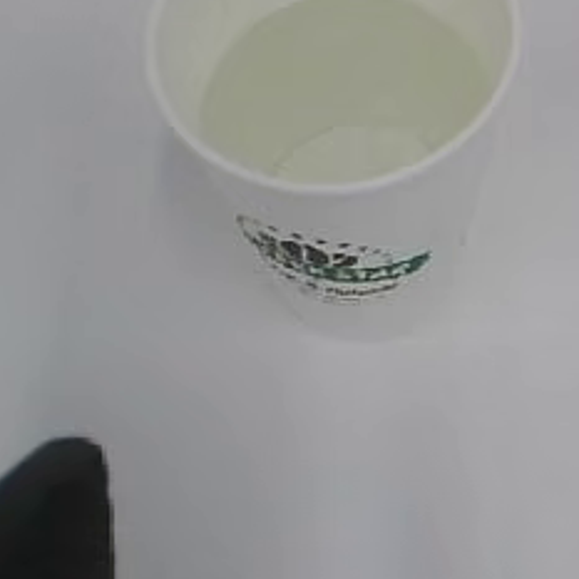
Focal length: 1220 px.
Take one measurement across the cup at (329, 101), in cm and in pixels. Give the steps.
Real size ~ 8.3 cm
Edge pixels: (147, 45), (489, 151)
Apparent size = sqrt((489 - 147)**2 + (151 - 45)**2) = 358 px
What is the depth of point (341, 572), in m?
0.332
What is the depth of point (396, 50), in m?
0.344
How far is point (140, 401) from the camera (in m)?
0.361
